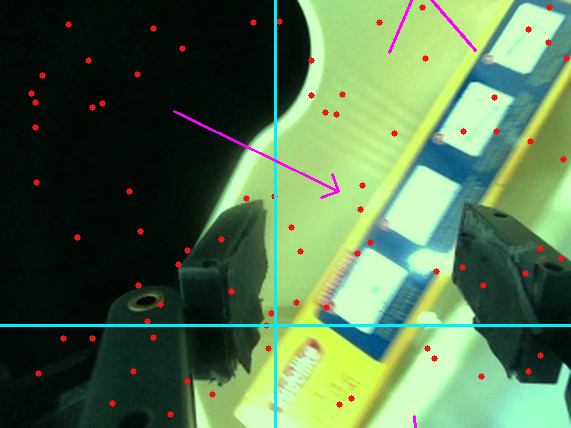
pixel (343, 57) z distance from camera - 23.6cm.
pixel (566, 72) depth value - 18.2cm.
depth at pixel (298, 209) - 26.0cm.
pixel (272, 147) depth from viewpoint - 24.1cm.
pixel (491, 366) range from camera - 23.8cm.
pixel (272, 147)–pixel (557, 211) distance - 18.4cm.
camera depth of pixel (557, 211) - 22.8cm.
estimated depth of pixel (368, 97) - 24.8cm.
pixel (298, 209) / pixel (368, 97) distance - 8.7cm.
